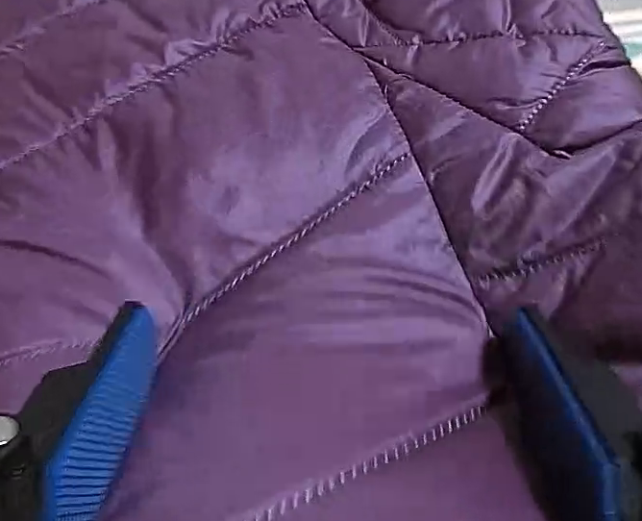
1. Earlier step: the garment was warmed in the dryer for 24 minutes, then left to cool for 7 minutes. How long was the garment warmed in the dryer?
It was warmed in the dryer for 24 minutes.
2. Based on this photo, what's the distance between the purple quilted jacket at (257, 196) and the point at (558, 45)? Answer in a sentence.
The distance from the purple quilted jacket at (257, 196) to the point at (558, 45) is 10.1 cm.
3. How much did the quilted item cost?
Can't tell from the photo
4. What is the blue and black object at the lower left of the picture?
A gripper finger
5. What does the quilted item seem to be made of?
Shiny synthetic fabric, probably nylon or polyester
